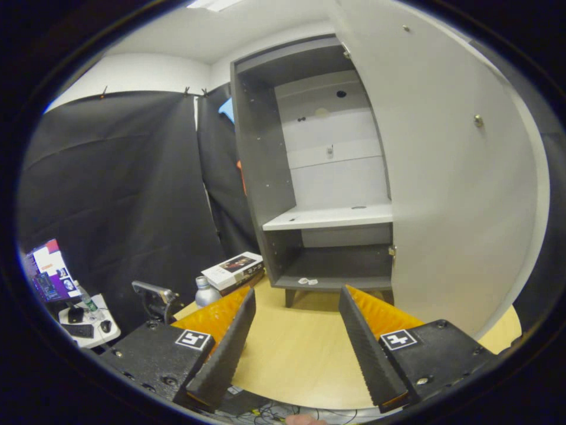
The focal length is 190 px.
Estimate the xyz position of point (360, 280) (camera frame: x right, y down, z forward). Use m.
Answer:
(0.193, 0.193, 0.423)

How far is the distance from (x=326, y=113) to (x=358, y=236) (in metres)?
0.55

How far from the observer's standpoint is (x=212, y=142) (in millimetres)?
1075

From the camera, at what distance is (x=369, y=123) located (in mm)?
577

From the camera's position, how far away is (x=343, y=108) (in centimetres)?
59.9

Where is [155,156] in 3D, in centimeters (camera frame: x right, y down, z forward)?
(-77.2, -38.5, 91.1)

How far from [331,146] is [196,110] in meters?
1.01

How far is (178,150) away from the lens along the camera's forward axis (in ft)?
3.12

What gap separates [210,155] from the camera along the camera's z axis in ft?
3.56

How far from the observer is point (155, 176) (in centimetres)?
91.4

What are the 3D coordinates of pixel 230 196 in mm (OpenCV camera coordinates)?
(-318, -108, 1125)

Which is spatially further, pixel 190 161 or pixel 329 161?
pixel 190 161

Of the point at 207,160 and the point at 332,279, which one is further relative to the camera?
the point at 207,160

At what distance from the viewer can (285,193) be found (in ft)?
2.08

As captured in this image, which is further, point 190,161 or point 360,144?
point 190,161

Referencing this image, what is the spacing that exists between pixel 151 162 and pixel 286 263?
101.2cm

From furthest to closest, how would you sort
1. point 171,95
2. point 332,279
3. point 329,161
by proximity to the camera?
1. point 171,95
2. point 329,161
3. point 332,279

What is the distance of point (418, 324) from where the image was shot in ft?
0.23

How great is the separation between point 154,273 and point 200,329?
1134 mm

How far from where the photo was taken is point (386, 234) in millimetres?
640

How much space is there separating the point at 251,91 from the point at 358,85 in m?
0.42

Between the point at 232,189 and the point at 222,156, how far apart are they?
244 millimetres

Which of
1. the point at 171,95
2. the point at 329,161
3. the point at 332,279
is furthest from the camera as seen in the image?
the point at 171,95
